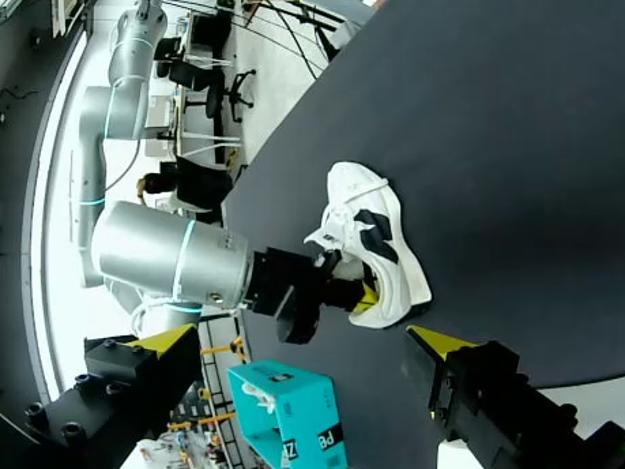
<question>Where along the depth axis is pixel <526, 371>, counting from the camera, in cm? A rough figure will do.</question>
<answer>27 cm</answer>
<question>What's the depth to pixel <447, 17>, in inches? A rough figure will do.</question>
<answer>12 in</answer>
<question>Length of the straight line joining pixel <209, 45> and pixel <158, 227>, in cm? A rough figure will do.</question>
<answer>531 cm</answer>
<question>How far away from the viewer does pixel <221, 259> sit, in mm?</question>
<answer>305 mm</answer>
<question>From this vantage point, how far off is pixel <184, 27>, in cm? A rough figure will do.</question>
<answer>353 cm</answer>
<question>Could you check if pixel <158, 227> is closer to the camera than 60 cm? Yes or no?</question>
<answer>yes</answer>
